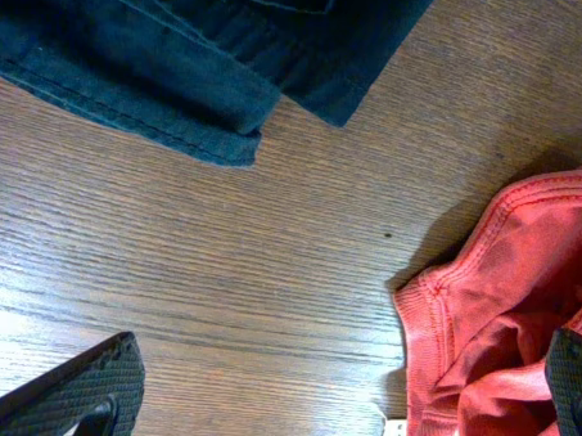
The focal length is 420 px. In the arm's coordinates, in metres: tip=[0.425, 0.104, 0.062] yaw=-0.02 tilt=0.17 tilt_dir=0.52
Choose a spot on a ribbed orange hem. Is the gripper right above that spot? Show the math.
Ribbed orange hem: at (527, 192)
Spot straight below the gripper: (319, 227)
Gap right in the picture ~ 0.080 m
Gap up in the picture ~ 0.014 m
Picture right, in the arm's axes = (cos(yaw), sin(yaw)) = (cos(-0.02), sin(-0.02)) = (1.000, -0.020)
Picture up, in the arm's axes = (-sin(yaw), cos(yaw)) = (0.020, 1.000)
Move = gap right * picture right + gap up * picture up = 0.080 * (1.000, -0.020) + 0.014 * (0.020, 1.000) = (0.080, 0.012) m
Goal = tip + move = (0.425, 0.104) + (0.080, 0.012) = (0.505, 0.116) m
Distance to move = sqrt(0.080**2 + 0.012**2) = 0.081 m
Lined up (within 0.02 m)? 0.081 >= 0.02, so no
